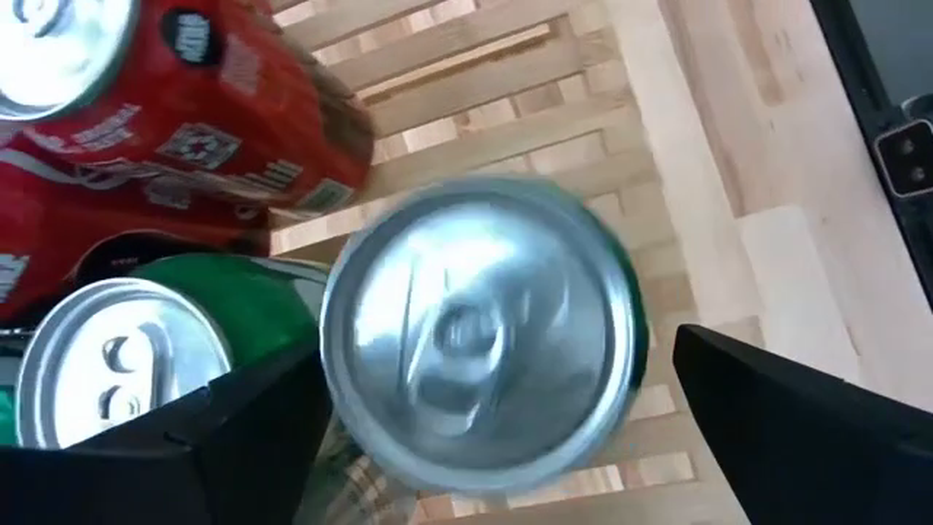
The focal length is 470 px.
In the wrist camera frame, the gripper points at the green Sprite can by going up.
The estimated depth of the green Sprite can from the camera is 3.2 inches.
